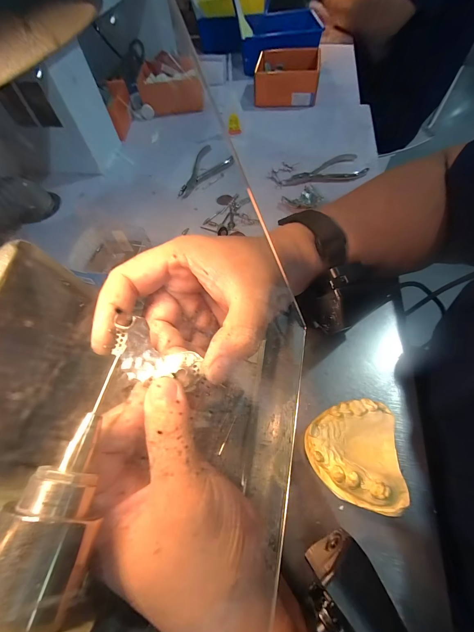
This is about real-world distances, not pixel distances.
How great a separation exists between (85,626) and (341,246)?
246mm

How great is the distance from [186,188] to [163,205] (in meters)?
0.043

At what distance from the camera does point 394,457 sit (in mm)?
191

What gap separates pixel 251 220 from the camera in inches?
14.15

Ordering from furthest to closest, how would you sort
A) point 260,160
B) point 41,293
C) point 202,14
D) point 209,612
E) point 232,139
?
1. point 202,14
2. point 232,139
3. point 260,160
4. point 41,293
5. point 209,612

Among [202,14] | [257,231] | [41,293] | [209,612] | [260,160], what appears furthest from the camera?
[202,14]

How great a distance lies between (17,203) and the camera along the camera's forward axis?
36.9cm

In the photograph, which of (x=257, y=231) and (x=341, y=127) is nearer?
(x=257, y=231)

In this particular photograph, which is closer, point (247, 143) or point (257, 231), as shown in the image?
point (257, 231)

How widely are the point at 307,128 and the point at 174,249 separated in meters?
0.472

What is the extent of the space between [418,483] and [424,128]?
1451mm

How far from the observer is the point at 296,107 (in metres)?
0.521

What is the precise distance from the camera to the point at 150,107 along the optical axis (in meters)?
0.513

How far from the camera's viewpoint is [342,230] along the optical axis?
0.214 meters

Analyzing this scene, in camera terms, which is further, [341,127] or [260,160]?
[341,127]

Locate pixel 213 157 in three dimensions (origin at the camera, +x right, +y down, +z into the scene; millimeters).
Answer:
(-38, -257, 431)

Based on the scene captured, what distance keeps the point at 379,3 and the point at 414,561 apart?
3.550ft

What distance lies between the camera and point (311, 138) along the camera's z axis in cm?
45.8

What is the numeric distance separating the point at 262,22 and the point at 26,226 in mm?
729

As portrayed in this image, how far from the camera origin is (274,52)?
22.01 inches

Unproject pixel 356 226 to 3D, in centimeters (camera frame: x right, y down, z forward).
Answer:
(9.9, -7.4, 22.0)

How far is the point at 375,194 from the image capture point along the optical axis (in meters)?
0.257

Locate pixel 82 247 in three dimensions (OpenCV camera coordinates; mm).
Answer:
(-165, -73, 284)
